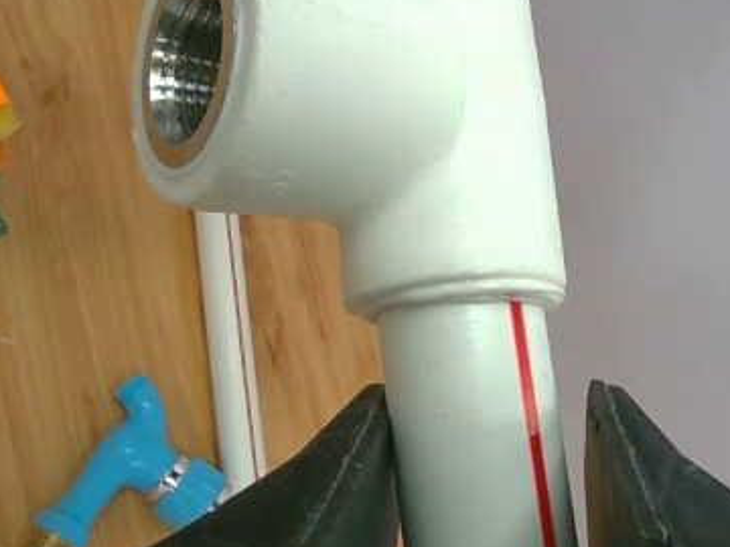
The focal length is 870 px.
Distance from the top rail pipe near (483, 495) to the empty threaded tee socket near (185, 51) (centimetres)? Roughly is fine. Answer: 7 centimetres.
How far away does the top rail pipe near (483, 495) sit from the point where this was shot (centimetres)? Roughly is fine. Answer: 11 centimetres.
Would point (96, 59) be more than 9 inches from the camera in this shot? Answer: Yep.
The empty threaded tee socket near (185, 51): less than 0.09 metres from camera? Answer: Nope.
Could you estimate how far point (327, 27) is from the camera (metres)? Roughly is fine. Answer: 0.10 metres.
